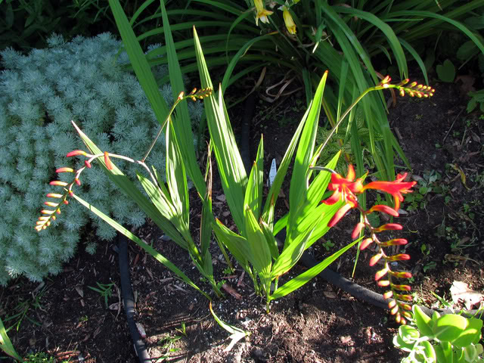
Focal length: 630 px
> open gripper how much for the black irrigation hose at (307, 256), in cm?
1.6 cm.
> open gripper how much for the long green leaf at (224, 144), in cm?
2.5 cm.
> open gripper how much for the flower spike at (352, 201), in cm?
6.6 cm.
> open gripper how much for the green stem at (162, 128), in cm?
0.3 cm.
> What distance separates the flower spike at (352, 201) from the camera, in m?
0.576 m.
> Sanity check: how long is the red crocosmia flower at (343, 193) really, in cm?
5.8 cm.
